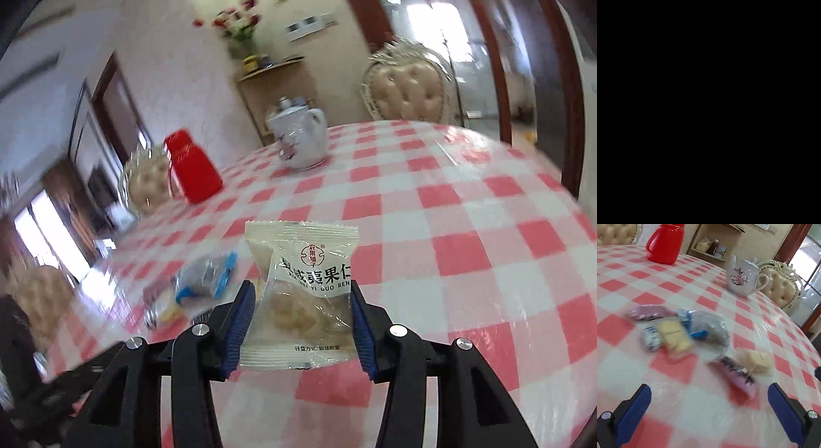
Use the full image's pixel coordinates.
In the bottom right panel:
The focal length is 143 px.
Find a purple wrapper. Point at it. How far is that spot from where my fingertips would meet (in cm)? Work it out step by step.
Where the fingertips would meet: pixel (709, 382), depth: about 13.1 cm
Purple wrapper: pixel (735, 376), depth: about 19.0 cm
Forward = object depth - fingertip depth = 19.0 - 13.1 = 5.9 cm
Right of the fingertips: about 3.6 cm
Down from the fingertips: about 0.7 cm
Straight-line distance = sqrt(forward^2 + right^2 + down^2) = sqrt(5.9^2 + 3.6^2 + 0.7^2) = 6.9 cm
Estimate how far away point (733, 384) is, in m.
0.203
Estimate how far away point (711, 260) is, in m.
1.191
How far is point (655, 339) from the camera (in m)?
0.183
